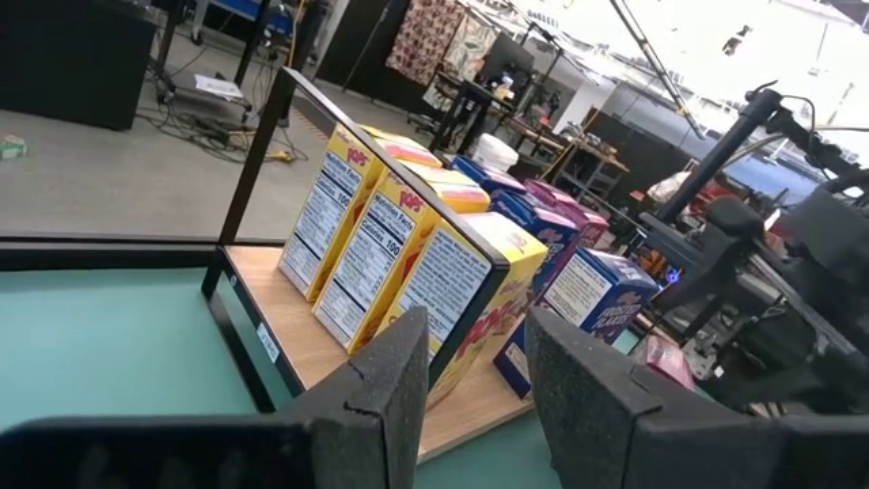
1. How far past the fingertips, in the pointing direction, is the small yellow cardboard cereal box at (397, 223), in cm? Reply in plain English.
Moving straight along its axis, the tool tip reaches the level of the small yellow cardboard cereal box at (397, 223) after 15.7 cm.
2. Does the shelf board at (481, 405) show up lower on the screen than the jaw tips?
Yes.
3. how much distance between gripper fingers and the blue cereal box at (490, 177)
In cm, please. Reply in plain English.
The straight-line distance between the gripper tips and the blue cereal box at (490, 177) is 28.1 cm.
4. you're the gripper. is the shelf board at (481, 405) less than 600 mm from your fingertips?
Yes.
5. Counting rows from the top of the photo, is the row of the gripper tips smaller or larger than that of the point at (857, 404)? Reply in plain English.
The row number is smaller for the gripper tips.
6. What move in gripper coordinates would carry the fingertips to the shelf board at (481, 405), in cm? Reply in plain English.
In the gripper's own frame, the offset from the fingertips to the shelf board at (481, 405) is 2.2 cm right, 17.4 cm down and 18.1 cm forward.
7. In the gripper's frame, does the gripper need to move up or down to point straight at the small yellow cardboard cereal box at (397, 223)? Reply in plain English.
For pointing at the small yellow cardboard cereal box at (397, 223), the required vertical shift in the gripper's own frame is down.
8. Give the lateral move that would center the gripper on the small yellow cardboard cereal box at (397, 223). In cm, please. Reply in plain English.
To be in line with the small yellow cardboard cereal box at (397, 223), the fingertips should slide 3.5 cm left.
